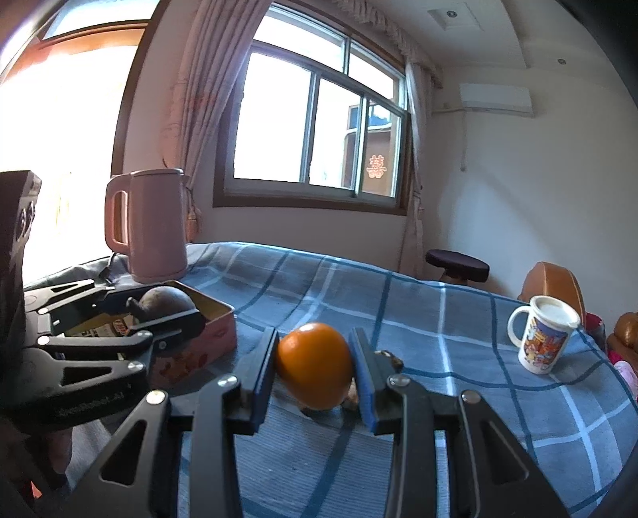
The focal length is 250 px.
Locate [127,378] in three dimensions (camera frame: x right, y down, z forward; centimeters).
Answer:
(-7.4, 4.2, 7.1)

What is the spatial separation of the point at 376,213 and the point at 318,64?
4.358ft

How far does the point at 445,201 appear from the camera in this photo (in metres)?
2.230

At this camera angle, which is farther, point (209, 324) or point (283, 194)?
point (283, 194)

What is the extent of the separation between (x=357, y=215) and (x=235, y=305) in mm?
1657

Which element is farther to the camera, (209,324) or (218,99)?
(218,99)

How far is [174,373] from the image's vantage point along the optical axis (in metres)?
0.198

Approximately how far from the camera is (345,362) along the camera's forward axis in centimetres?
9.7

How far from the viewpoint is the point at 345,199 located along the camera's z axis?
71.00 inches

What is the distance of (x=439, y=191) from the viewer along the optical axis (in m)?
2.262

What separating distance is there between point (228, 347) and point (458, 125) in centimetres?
283.5

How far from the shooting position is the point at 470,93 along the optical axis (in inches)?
60.46

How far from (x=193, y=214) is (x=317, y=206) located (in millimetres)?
851

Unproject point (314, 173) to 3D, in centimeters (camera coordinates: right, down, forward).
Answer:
(2.1, -70.4, 163.9)

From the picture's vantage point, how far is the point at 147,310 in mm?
127

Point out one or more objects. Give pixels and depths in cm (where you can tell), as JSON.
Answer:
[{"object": "printed mug", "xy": [544, 339]}, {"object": "pink-sided tin", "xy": [215, 339], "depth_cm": 24.8}, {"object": "orange", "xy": [315, 367], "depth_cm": 9.3}]

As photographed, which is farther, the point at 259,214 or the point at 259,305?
the point at 259,214

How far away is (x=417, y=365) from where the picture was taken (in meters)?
0.270
